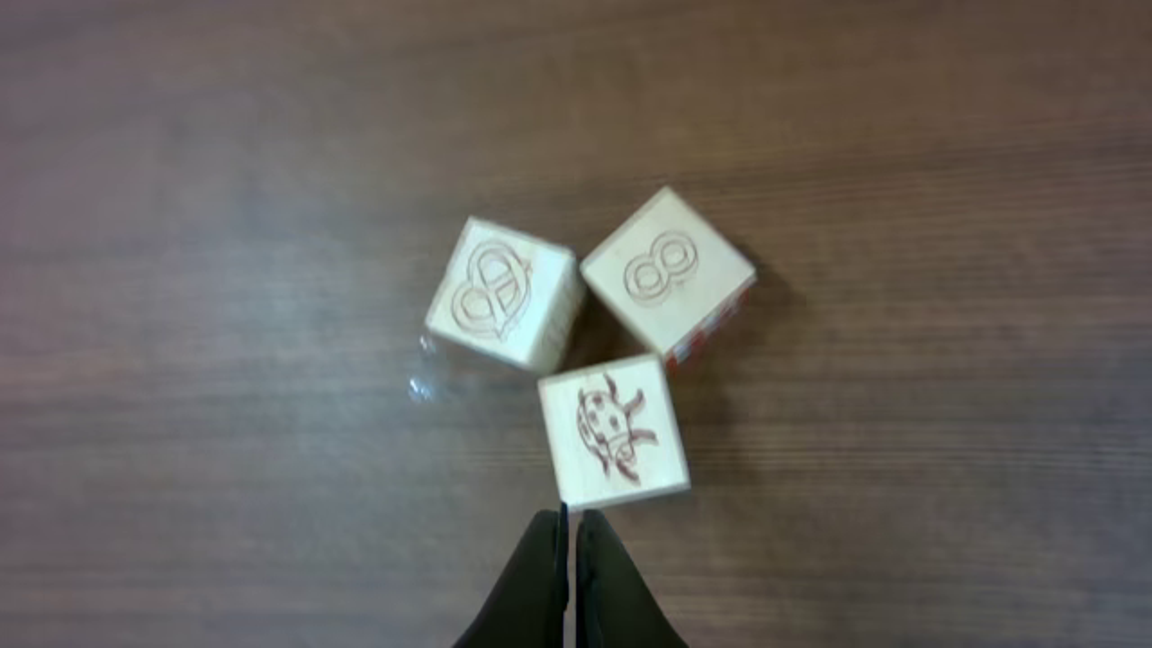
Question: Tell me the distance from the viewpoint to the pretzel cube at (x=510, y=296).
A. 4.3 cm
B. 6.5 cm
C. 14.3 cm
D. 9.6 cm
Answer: C

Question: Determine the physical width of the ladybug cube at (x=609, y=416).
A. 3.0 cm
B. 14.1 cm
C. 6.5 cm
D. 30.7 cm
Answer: A

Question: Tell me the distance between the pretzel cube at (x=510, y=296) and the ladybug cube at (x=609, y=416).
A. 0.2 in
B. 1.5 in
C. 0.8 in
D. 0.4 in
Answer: B

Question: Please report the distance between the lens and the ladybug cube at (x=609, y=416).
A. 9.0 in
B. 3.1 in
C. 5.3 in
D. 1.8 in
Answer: C

